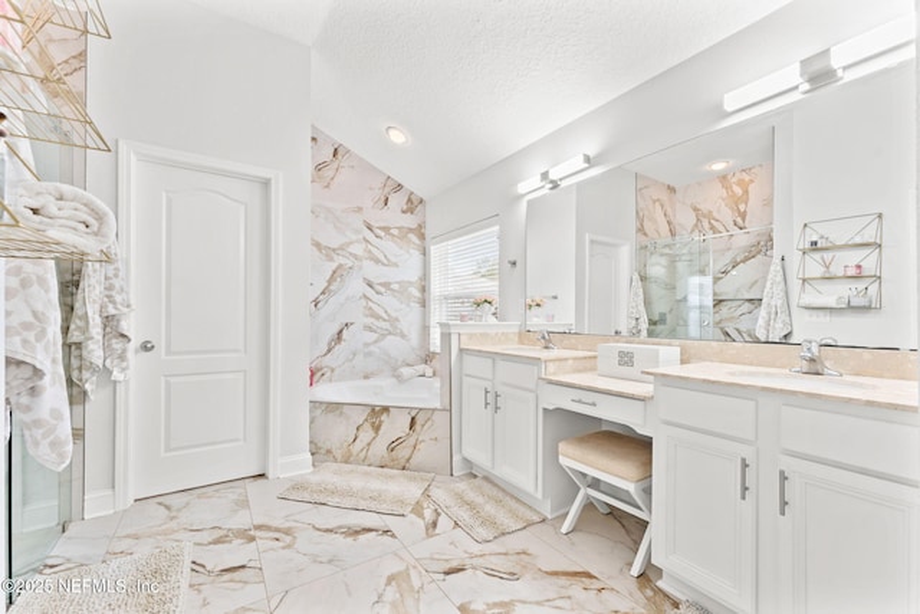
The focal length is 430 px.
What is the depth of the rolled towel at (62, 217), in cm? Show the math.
Edge pixels: (13, 192), (115, 236)
Actual span ≈ 25.5 cm
Span in pixels = √((115 - 13)² + (236 - 192)²) = 111 px
Distance = focal length · actual span / span in pixels = 430 · 25.5 / 111 = 98.8 cm
